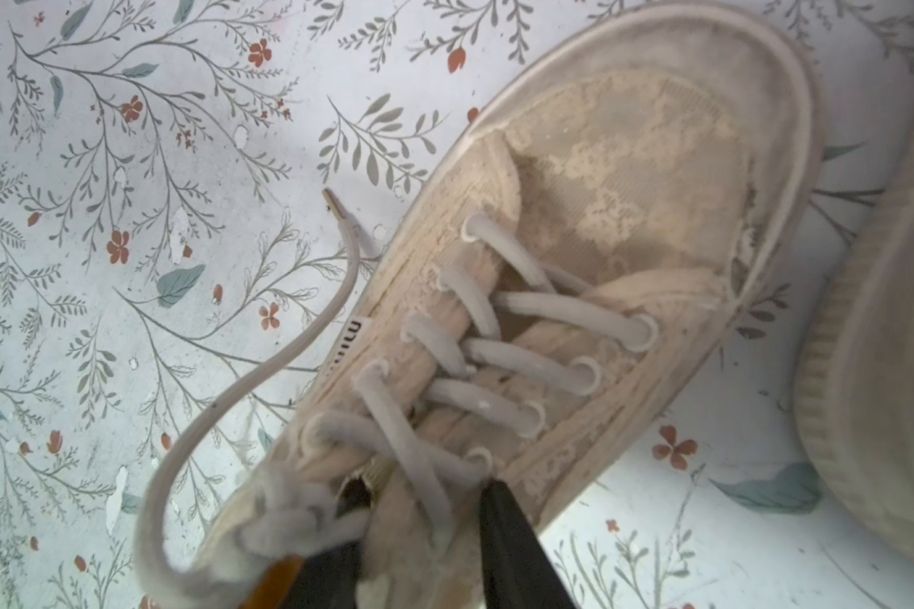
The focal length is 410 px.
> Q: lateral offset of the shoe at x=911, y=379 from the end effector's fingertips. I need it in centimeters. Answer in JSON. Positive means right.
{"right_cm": 10.7}
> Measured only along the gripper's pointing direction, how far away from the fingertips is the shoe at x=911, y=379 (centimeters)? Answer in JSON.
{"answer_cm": 1.0}
